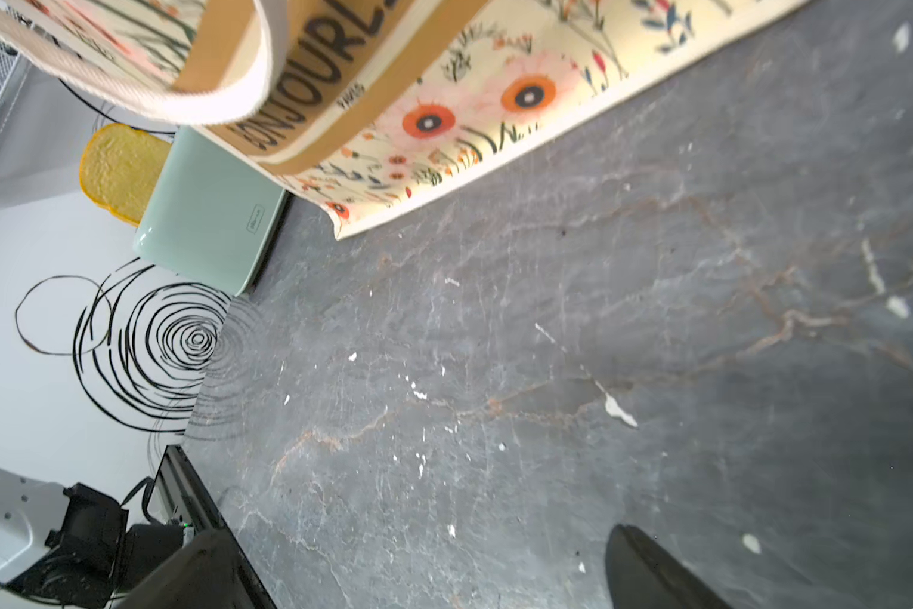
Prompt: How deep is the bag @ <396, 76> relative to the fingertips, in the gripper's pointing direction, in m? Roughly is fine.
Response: 0.19

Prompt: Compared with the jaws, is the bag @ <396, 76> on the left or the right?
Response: left

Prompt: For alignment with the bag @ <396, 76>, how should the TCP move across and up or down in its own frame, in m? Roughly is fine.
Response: 0.01 left / 0.10 up

